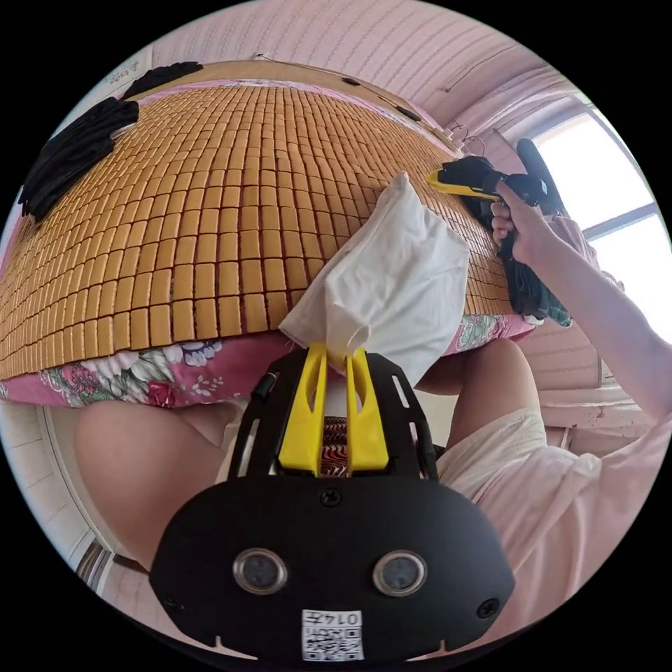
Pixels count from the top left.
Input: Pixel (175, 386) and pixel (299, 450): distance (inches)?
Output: 8
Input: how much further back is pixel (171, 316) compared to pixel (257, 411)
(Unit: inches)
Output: 3
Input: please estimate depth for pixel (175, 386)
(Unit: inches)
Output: 7
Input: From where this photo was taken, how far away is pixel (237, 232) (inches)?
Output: 8
